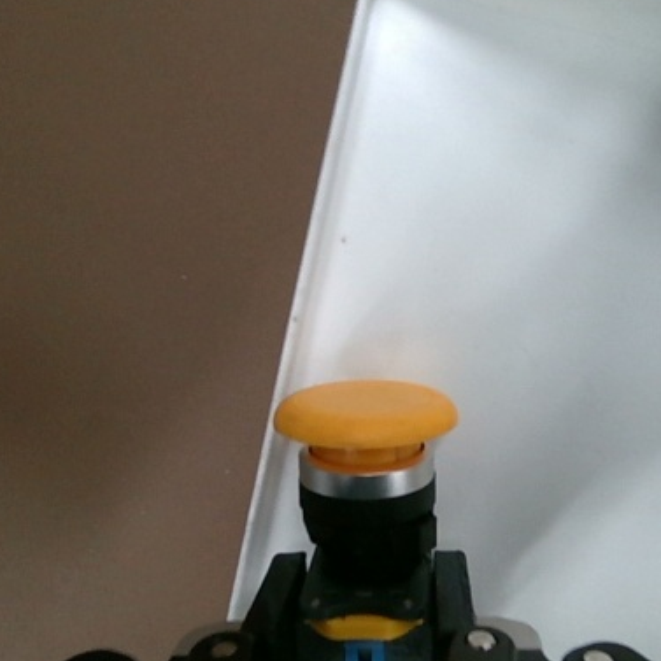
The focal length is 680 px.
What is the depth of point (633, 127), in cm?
16.6
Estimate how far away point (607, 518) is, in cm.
18.6
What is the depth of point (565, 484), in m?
0.182
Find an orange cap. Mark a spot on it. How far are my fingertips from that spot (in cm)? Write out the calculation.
Where the fingertips would meet: at (367, 588), depth: about 16.4 cm
Orange cap: at (367, 416), depth: about 13.4 cm
Ahead = object depth - fingertip depth = 13.4 - 16.4 = -3.0 cm
Right of the fingertips: about 0.2 cm
Down from the fingertips: about -4.5 cm
Straight-line distance = sqrt(ahead^2 + right^2 + down^2) = sqrt((-3.0)^2 + 0.2^2 + (-4.5)^2) = 5.4 cm
